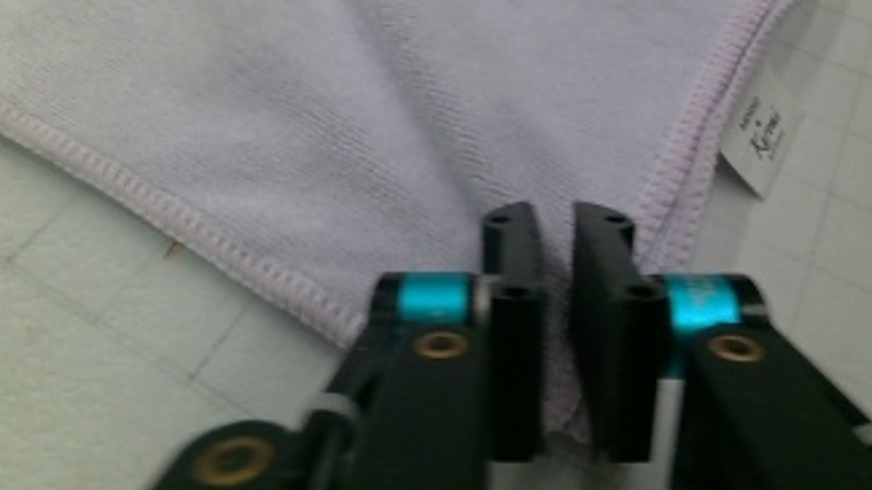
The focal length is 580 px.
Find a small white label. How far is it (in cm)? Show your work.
Location: (757, 135)
Opposite edges: (733, 118), (790, 144)
Size in pixels = √((790 - 733)² + (144 - 118)²) = 63 px
True size ≈ 1.4 cm
Distance from the camera = focal length · true size / size in pixels = 580 · 1.4 / 63 = 12.9 cm
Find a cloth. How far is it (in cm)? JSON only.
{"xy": [321, 74], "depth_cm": 13.4}
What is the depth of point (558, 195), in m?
0.107
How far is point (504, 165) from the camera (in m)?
0.109
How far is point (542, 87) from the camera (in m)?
0.139
